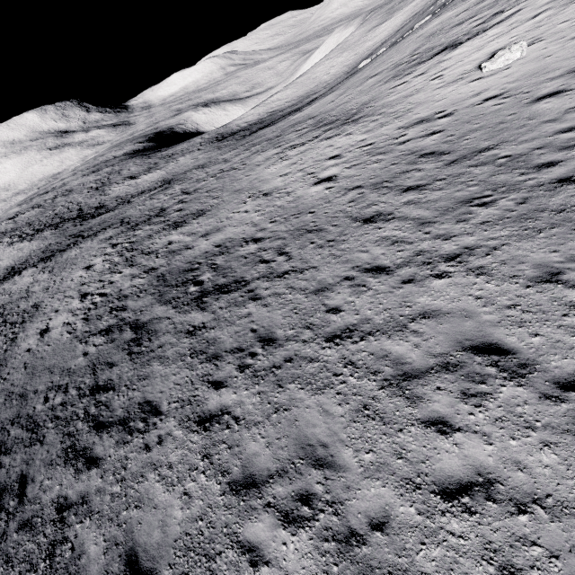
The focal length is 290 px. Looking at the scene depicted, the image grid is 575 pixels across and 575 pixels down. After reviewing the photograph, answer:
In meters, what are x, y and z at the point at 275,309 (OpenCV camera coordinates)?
(-0.42, 0.77, 10.03)

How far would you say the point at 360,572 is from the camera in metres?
4.46

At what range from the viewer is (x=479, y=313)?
6738 millimetres

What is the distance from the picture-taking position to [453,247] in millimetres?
8516

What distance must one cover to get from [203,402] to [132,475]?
2358mm

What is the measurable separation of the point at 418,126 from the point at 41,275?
32013 mm

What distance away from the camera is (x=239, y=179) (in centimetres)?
2509

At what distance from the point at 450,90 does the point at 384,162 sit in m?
7.11

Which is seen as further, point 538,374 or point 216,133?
point 216,133

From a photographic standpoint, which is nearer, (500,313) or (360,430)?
(360,430)

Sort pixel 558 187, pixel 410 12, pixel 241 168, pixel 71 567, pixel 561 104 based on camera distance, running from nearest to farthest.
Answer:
pixel 71 567 → pixel 558 187 → pixel 561 104 → pixel 241 168 → pixel 410 12

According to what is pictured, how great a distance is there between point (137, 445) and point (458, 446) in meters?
8.00

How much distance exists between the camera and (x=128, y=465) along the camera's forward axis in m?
7.66

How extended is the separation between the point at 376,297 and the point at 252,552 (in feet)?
21.0

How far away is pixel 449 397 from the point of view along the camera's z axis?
5730 millimetres

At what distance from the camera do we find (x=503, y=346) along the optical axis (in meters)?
5.99

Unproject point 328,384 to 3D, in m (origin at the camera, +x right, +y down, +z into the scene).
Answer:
(1.01, 2.38, 7.08)

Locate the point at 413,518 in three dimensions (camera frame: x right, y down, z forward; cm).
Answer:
(205, 376, 467)

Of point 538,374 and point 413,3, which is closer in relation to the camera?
point 538,374

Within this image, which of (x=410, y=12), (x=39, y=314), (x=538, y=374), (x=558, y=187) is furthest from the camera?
(x=410, y=12)

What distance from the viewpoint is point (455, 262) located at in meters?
8.08

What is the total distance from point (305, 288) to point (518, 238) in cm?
624

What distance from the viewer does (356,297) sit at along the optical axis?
878 cm
